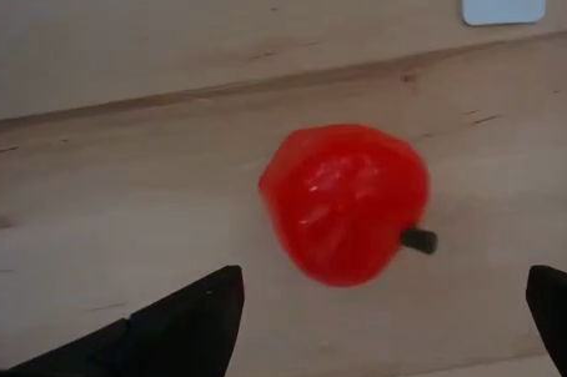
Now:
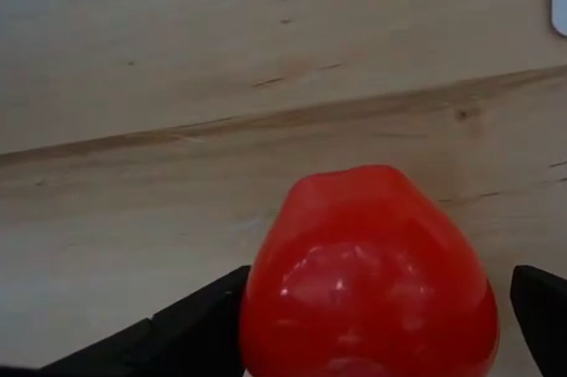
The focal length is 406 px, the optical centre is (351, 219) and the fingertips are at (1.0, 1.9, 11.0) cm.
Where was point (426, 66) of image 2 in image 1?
[379, 44]
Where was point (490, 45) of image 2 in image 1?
[422, 30]
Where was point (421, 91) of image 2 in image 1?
[377, 62]
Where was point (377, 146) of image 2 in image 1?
[347, 102]
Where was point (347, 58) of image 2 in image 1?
[323, 37]
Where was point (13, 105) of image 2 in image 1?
[34, 72]
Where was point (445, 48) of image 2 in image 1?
[392, 31]
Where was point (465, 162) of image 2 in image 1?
[409, 112]
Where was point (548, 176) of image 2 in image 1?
[465, 120]
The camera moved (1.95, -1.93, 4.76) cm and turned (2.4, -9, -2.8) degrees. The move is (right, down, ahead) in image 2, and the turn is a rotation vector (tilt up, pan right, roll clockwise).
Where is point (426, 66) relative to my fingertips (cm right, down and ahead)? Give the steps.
Same point in image 1: (379, 44)
Lens distortion: small
With the camera's turn undone = (379, 44) rotated by (-2.4, 9, 2.8) degrees = (452, 63)
Parallax in x = 452 - 426 = 26 px
Pixels from centre = 452 - 351 = 101 px
Depth = (focal length * move right - pixels from centre * move ahead) / parallax = (406 * 1.95 - 101 * 4.76) / 26 = (791.7 - 480.76) / 26 = 310.94 / 26 = 12.0 cm
Right of the camera = (x - centre x) * depth / focal length = (426 - 351) * 12.0 / 406 = 2.2 cm
Down from the camera = (y - centre y) * depth / focal length = (66 - 219) * 12.0 / 406 = -4.5 cm
From the fingertips = (right, down, depth) - fingertips = (2.2, -4.5, 12.0) - (1.0, 1.9, 11.0) = (1.2, -6.4, 1.0) cm
Between the fingers? no
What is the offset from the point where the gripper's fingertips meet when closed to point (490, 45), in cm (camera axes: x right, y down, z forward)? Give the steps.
Same point in image 1: (422, 30)
Lens distortion: small
With the camera's turn undone = (422, 30) rotated by (-2.4, 9, 2.8) degrees = (497, 48)
Parallax in x = 497 - 490 = 7 px, too small to triangulate
Depth ≈ 11.5 cm
Right of the camera = (x - centre x) * depth / focal length = (490 - 351) * 11.5 / 406 = 3.9 cm
Down from the camera = (y - centre y) * depth / focal length = (45 - 219) * 11.5 / 406 = -4.9 cm
From the fingertips = (right, down, depth) - fingertips = (3.9, -4.9, 11.5) - (1.0, 1.9, 11.0) = (2.9, -6.8, 0.5) cm
Between the fingers? no
